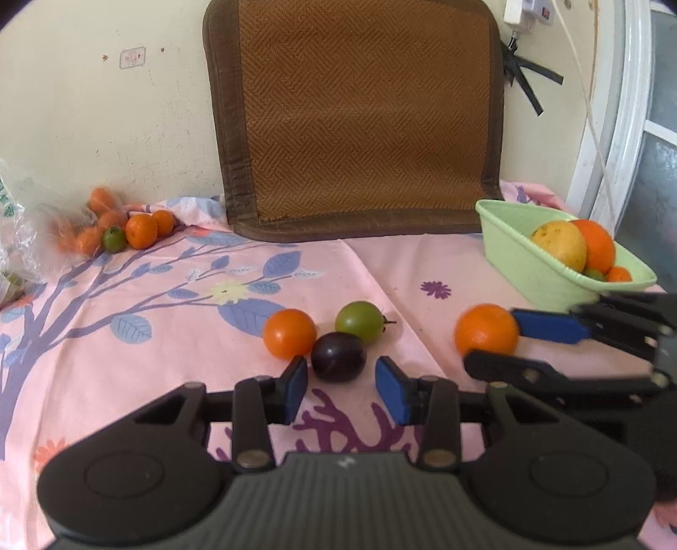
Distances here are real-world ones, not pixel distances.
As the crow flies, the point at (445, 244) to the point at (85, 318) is 344 millimetres.
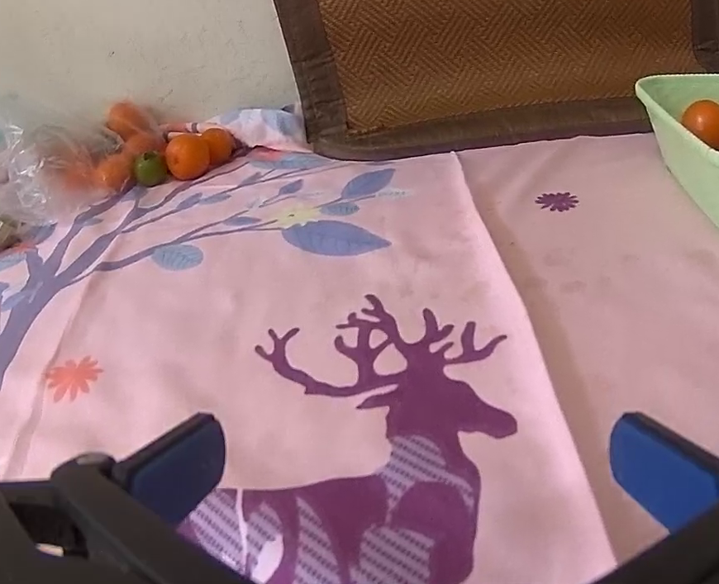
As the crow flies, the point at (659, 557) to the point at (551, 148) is 389 millimetres.
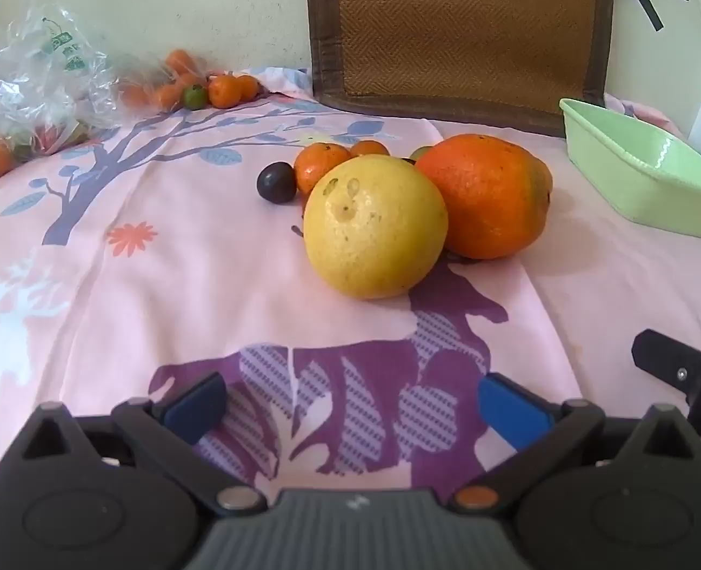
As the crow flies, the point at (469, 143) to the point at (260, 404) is 153 millimetres.
